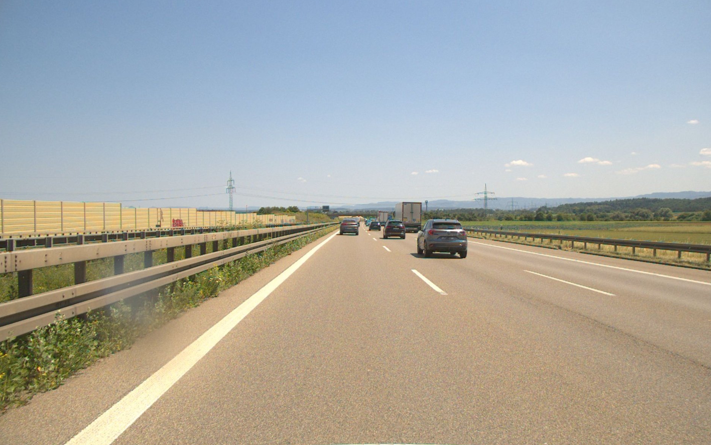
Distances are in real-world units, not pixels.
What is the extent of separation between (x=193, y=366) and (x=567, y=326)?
5.54 m

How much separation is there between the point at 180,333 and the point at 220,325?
732 millimetres

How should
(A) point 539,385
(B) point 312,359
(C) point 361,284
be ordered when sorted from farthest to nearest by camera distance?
(C) point 361,284, (B) point 312,359, (A) point 539,385

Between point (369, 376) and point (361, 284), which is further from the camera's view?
point (361, 284)

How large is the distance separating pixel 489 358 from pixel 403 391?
168 cm

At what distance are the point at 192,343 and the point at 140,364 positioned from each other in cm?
115

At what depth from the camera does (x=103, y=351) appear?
6.63 meters

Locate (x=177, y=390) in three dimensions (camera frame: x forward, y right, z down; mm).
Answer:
(5496, -1593, 1432)

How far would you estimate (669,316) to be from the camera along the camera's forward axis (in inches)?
391

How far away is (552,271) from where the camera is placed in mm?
18972

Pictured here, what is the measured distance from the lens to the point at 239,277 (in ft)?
47.9

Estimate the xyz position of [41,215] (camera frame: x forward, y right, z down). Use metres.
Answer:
(55.13, -28.15, -0.61)

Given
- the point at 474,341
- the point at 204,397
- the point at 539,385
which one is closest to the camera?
the point at 204,397

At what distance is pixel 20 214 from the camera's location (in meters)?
51.6

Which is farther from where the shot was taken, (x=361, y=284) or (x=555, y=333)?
(x=361, y=284)

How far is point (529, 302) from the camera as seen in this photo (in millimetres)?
11556

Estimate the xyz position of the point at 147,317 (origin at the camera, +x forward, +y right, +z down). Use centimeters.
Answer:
(871, -295, 129)

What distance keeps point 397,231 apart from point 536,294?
3858 cm

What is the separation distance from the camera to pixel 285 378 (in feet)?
19.3

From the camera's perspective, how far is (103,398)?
5229mm

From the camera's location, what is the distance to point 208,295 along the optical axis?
11915 millimetres

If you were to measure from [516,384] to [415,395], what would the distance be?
101 cm

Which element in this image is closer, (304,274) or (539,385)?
(539,385)
